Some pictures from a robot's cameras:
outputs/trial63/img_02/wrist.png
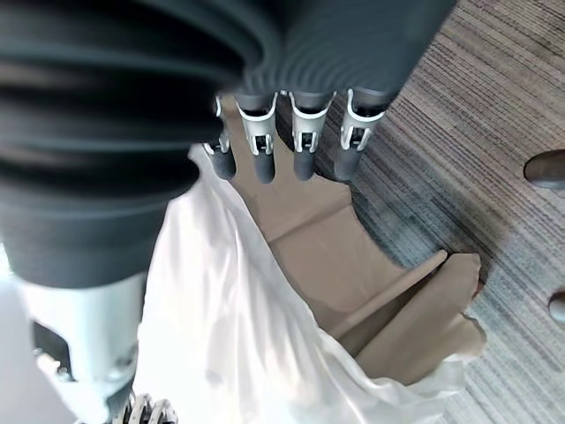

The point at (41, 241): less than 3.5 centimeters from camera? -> no
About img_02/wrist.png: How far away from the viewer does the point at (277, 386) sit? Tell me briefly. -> I'd estimate 31.7 centimeters.
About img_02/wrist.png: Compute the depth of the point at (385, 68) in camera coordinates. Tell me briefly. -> Depth: 7.6 centimeters.
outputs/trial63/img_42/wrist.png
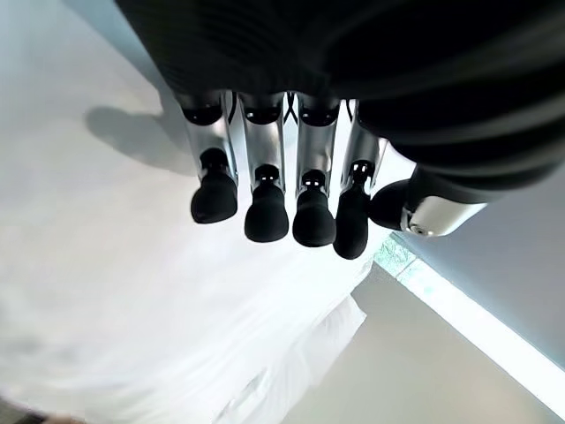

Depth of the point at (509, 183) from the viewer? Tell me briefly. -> It's about 6.5 centimeters away.
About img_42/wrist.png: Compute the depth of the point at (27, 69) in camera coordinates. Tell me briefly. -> It's about 9.7 centimeters away.
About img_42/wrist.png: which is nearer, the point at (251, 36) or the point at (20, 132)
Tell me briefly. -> The point at (251, 36) is nearer.
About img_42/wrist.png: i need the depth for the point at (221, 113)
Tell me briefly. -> 10.7 centimeters.
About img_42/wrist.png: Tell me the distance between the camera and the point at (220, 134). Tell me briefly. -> The camera is 11.1 centimeters from the point at (220, 134).
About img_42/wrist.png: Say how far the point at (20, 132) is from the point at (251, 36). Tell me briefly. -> 10.8 centimeters or so.
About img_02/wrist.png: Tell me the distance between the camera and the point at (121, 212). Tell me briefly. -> 6.1 centimeters or so.
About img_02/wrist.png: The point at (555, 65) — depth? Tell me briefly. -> I'd say 44.4 centimeters.
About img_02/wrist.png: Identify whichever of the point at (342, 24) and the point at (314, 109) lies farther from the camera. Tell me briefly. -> It's the point at (314, 109).
